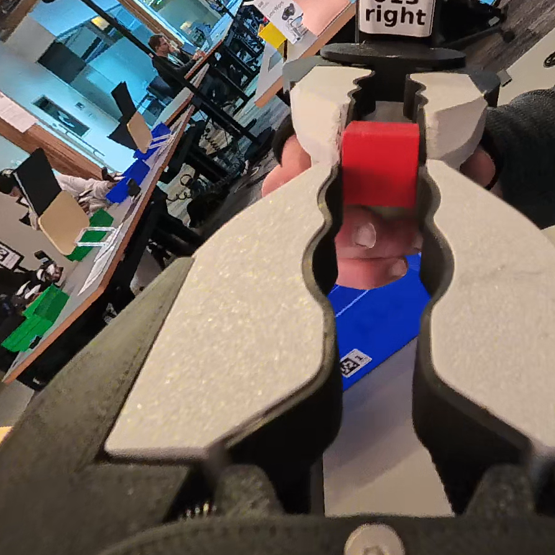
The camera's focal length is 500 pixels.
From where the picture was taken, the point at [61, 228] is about 279.0 cm away.
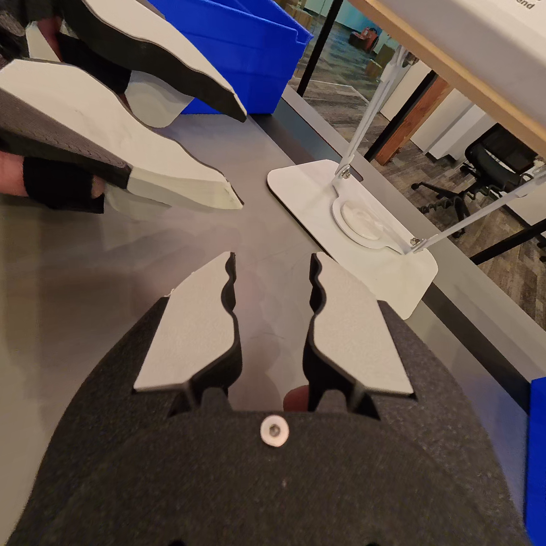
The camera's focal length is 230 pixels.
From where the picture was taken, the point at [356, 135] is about 25.8 cm away.
